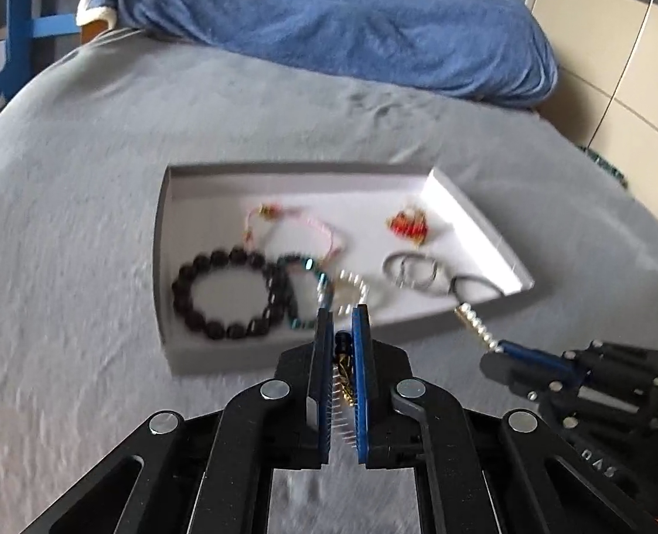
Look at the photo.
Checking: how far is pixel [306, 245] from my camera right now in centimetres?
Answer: Maybe 30.9 cm.
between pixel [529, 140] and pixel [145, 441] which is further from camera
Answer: Probably pixel [529, 140].
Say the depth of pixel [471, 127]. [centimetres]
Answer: 66.9 cm.
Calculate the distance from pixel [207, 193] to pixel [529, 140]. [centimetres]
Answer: Approximately 74.9 cm.
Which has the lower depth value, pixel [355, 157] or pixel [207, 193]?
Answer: Going with pixel [207, 193].
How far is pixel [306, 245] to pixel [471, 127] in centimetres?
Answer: Around 54.9 cm.
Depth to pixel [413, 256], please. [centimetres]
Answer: 32.1 cm from the camera.
